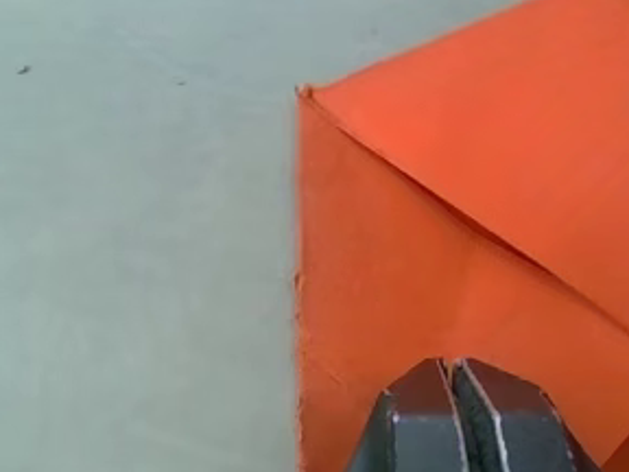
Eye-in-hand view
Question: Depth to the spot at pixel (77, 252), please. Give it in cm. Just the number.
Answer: 11.9

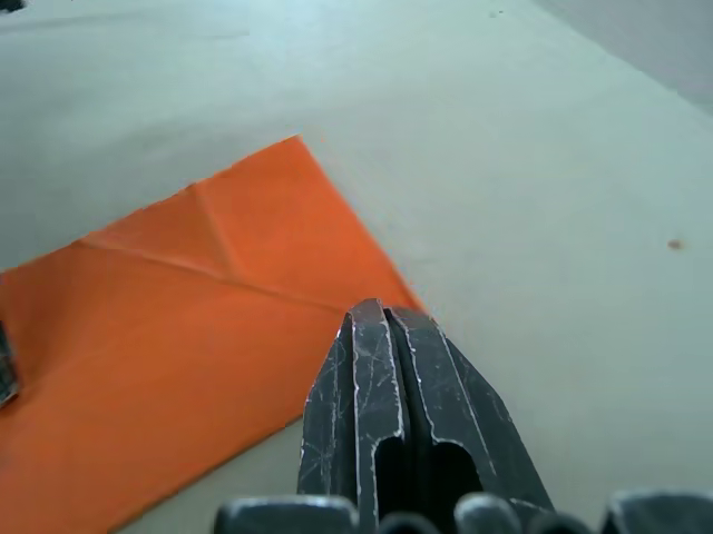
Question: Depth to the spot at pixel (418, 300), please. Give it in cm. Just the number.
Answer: 11.4

